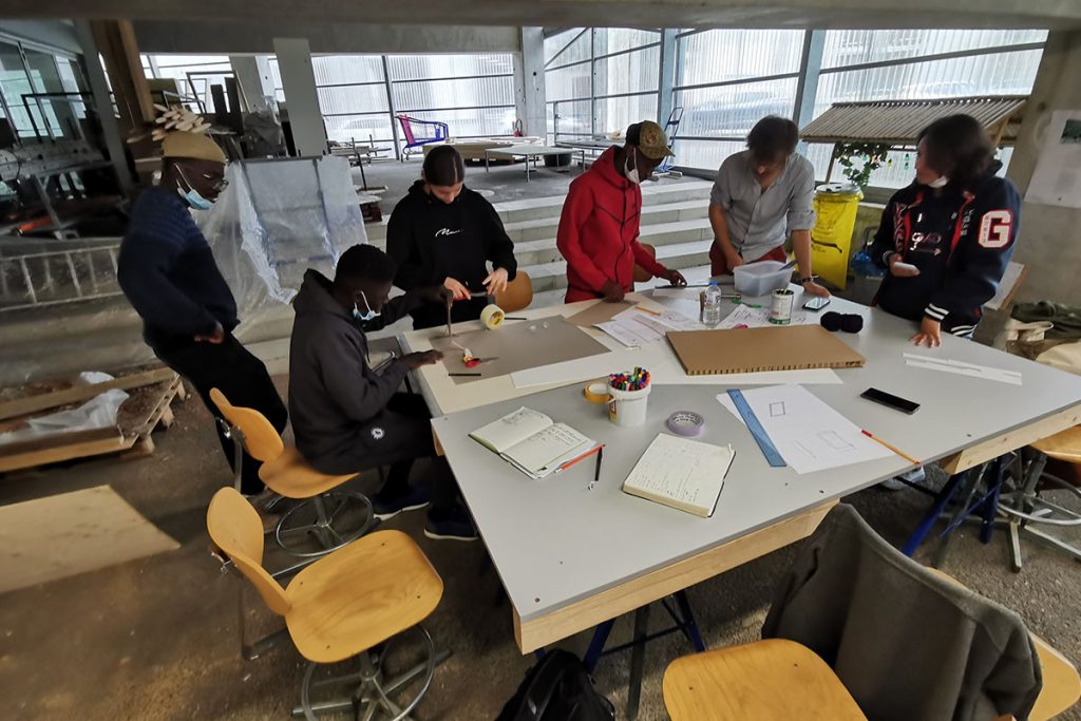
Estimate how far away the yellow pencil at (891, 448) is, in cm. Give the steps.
Opposite edges: (861, 431), (921, 466)
Actual size parallel to the image plane ≈ 17.4 cm
Apparent size = √((921 − 861)² + (466 − 431)²) = 69 px
Focal length ≈ 530 px
Depth = focal length × actual size / apparent size = 530 × 17.4 / 69 = 133.7 cm
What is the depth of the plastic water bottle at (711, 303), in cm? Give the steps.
Opposite edges: (713, 280), (710, 326)
Actual size parallel to the image plane ≈ 18.6 cm
Apparent size = √((713 − 710)² + (326 − 280)²) = 46 px
Depth = focal length × actual size / apparent size = 530 × 18.6 / 46 = 214.3 cm
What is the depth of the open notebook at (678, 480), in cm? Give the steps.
Opposite edges: (639, 458), (724, 485)
Actual size parallel to the image plane ≈ 21.1 cm
Apparent size = √((724 − 639)² + (485 − 458)²) = 89 px
Depth = focal length × actual size / apparent size = 530 × 21.1 / 89 = 125.7 cm
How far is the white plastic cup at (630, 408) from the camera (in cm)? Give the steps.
Opposite edges: (608, 387), (652, 387)
Actual size parallel to the image plane ≈ 12.0 cm
Apparent size = 652 − 608 = 44 px
Depth = focal length × actual size / apparent size = 530 × 12.0 / 44 = 144.5 cm
